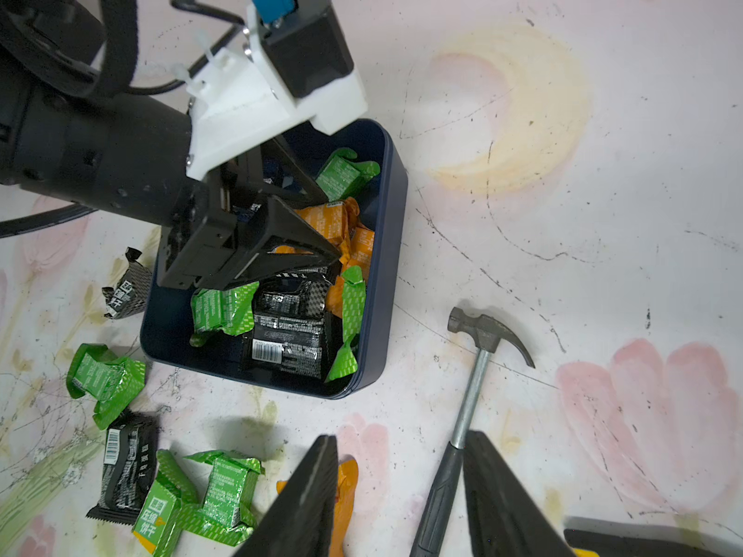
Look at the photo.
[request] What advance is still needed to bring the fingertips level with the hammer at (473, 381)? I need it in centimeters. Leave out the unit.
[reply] 10.6
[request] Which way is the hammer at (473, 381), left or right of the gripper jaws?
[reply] right
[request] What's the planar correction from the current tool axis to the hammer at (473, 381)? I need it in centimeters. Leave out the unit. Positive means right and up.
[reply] [5.4, -7.6]
